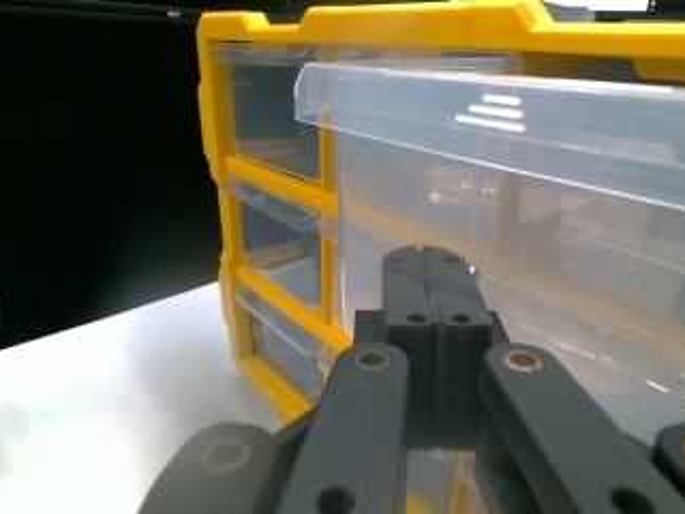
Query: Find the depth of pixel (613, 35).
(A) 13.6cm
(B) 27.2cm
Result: (A) 13.6cm
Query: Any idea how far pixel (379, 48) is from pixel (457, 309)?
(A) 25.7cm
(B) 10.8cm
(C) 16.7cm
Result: (C) 16.7cm
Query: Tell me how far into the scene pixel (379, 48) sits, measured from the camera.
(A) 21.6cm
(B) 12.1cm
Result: (A) 21.6cm
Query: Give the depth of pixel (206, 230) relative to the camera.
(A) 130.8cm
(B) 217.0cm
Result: (A) 130.8cm
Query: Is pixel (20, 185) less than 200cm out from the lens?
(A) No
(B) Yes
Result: (B) Yes
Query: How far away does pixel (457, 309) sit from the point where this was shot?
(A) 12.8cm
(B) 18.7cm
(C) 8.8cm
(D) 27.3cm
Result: (C) 8.8cm
